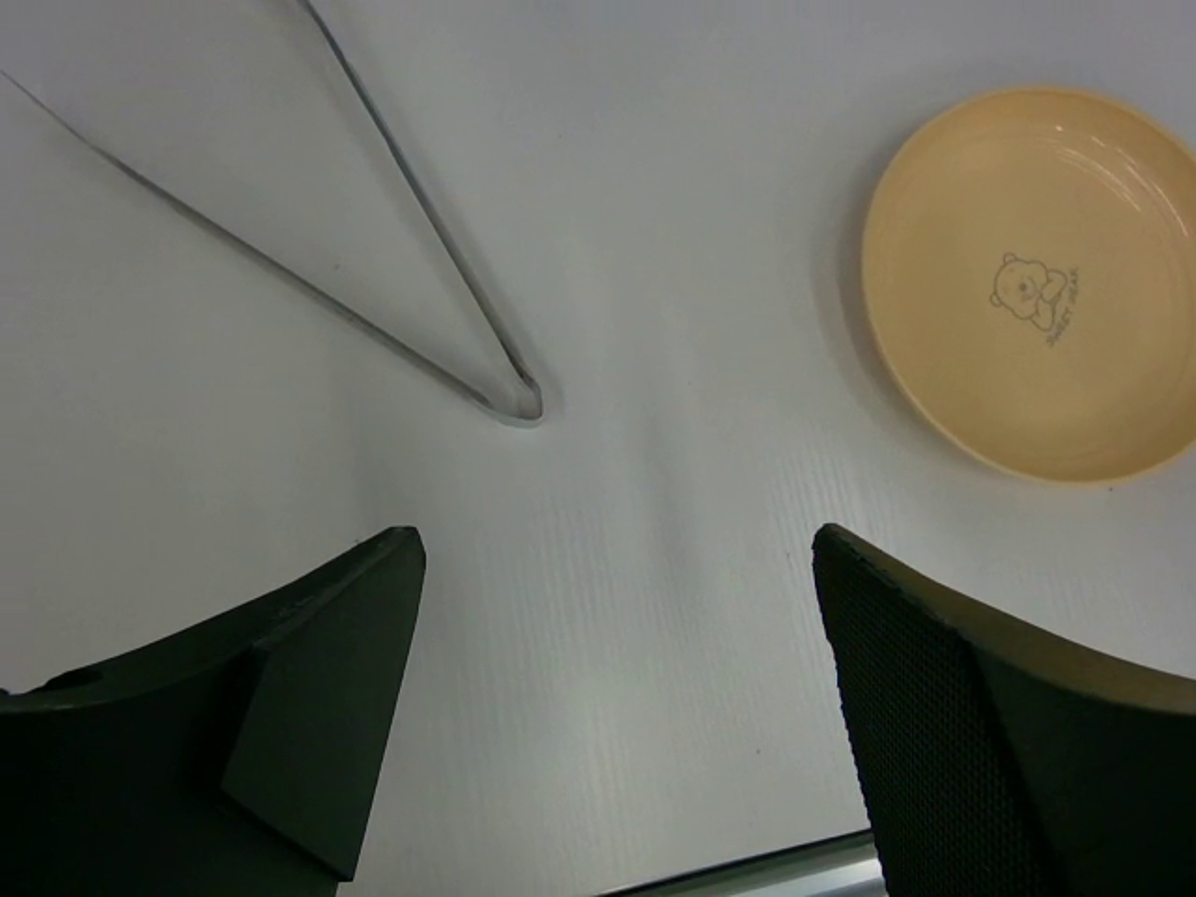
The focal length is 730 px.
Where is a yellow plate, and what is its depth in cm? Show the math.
Position in the image: (1032, 238)
Endpoints: (1029, 90), (1029, 475)
Apparent size = 475 - 90 = 385 px
Actual size ~ 19.2 cm
Depth = focal length * actual size / apparent size = 730 * 19.2 / 385 = 36.4 cm
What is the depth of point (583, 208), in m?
0.36
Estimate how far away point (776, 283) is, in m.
0.36
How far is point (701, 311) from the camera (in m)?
0.35
